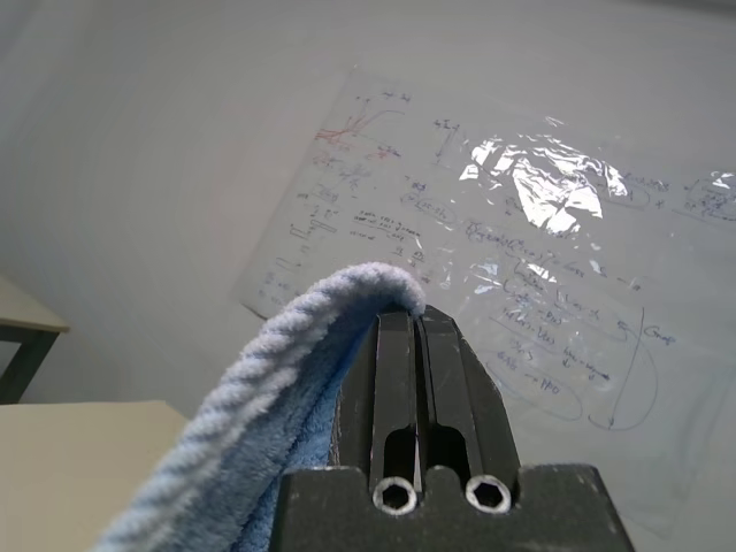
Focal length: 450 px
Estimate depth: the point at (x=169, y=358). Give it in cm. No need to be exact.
It's about 136cm away.
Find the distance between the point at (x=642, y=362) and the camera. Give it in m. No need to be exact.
Depth: 1.02m.
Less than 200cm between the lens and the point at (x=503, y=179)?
Yes
